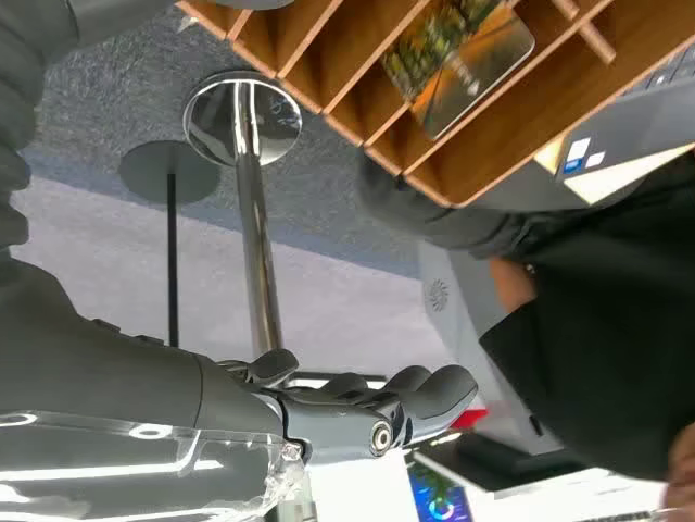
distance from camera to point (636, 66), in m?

Its depth is about 0.159m.

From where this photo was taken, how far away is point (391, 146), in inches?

Close to 7.9in.

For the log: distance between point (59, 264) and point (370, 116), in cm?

About 161.8cm apart.

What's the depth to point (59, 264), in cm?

150.3cm, roughly.

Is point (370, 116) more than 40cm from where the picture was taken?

No.

